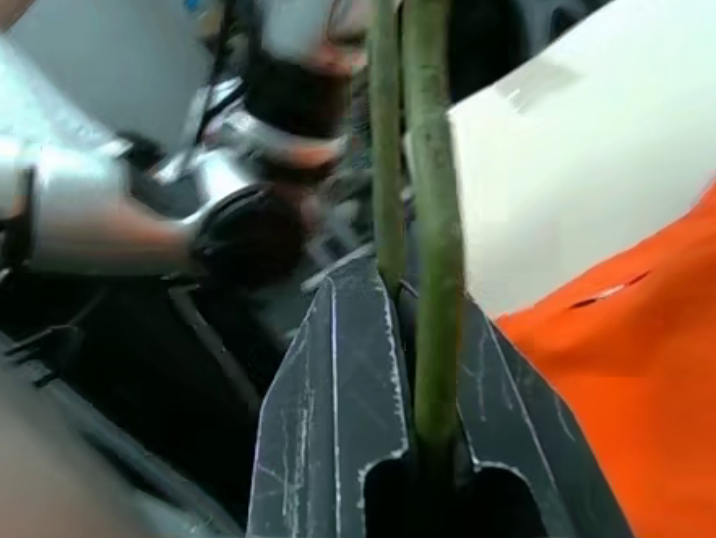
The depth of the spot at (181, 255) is 34.0 cm.
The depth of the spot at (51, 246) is 30.9 cm.
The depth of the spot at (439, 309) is 6.4 cm.
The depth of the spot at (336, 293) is 7.5 cm.
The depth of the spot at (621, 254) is 32.6 cm.
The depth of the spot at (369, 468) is 5.7 cm.
